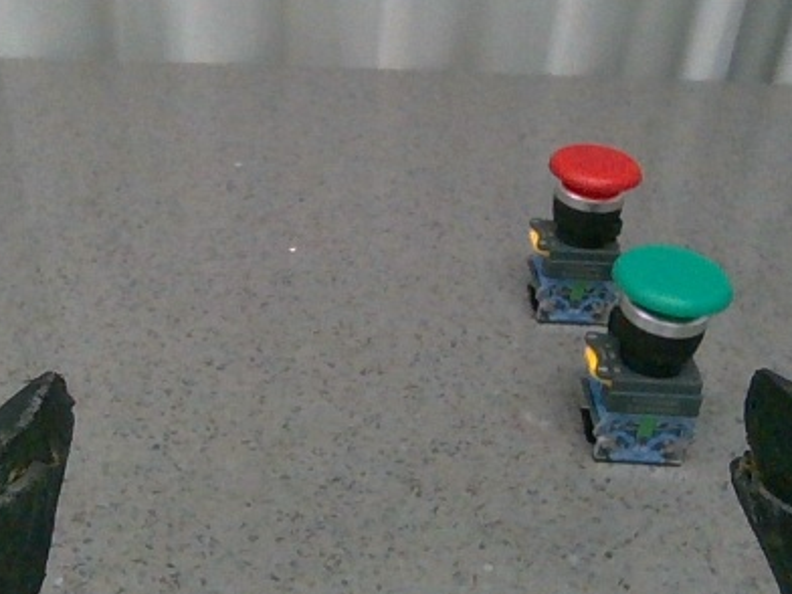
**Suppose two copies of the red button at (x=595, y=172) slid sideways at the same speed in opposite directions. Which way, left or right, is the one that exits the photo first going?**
right

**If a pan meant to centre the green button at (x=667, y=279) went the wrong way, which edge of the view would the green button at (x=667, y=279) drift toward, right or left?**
right

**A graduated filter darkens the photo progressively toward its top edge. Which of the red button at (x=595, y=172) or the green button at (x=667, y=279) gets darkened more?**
the red button

